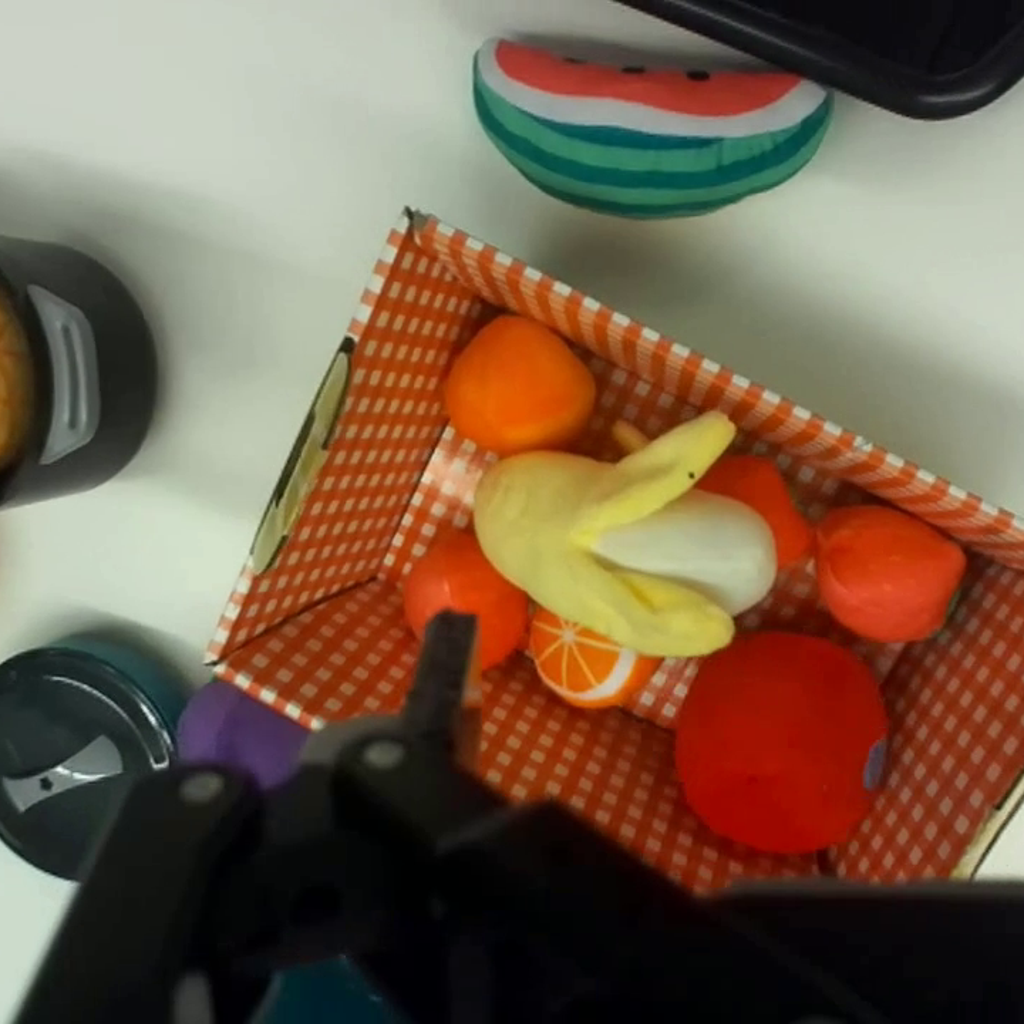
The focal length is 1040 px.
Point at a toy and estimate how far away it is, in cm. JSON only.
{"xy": [780, 743], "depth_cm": 39.5}
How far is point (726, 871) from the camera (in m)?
0.40
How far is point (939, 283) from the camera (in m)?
0.41
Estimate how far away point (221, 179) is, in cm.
44.6
